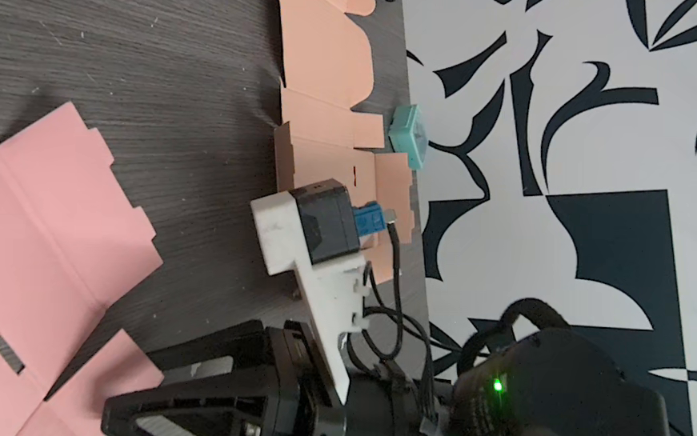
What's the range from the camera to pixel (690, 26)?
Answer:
Depth: 72.5 centimetres.
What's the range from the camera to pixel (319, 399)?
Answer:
Depth: 24.7 centimetres.
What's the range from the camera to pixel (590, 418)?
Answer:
Depth: 22.9 centimetres.
